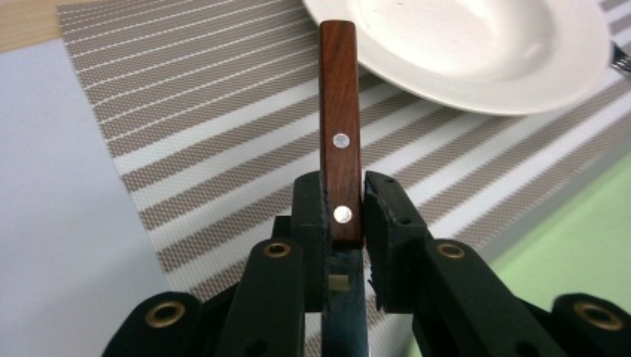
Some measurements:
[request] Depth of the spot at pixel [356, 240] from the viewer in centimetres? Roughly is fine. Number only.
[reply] 9
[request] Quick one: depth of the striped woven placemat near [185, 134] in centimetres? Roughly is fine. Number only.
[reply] 18
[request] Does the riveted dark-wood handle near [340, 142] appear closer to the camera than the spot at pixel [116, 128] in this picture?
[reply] Yep.
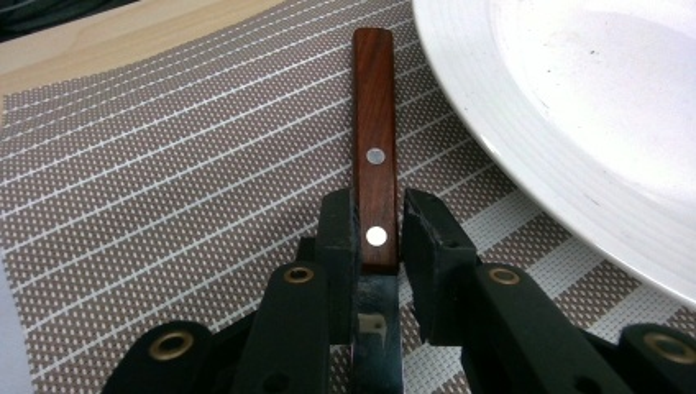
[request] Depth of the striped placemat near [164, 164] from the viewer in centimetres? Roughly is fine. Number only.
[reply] 12
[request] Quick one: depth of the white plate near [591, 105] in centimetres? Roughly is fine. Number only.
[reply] 13
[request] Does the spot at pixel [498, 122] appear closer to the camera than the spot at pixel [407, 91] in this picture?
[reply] Yep.
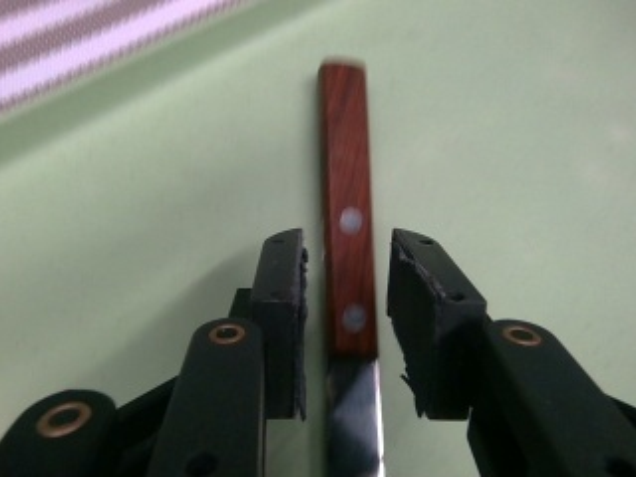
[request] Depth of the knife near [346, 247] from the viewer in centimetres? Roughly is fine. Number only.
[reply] 10
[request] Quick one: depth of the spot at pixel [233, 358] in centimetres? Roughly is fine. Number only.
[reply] 6
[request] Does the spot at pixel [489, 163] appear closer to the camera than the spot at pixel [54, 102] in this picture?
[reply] Nope.
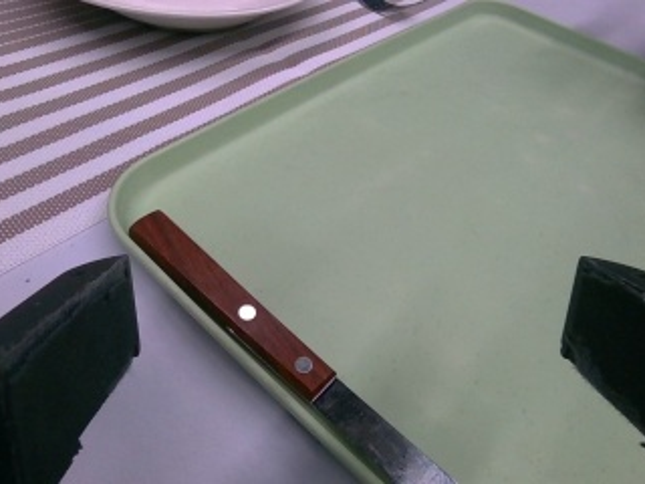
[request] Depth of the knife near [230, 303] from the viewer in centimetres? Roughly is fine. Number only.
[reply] 16
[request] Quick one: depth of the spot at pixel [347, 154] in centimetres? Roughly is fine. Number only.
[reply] 24
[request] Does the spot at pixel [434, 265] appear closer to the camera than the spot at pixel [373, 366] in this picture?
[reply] Nope.
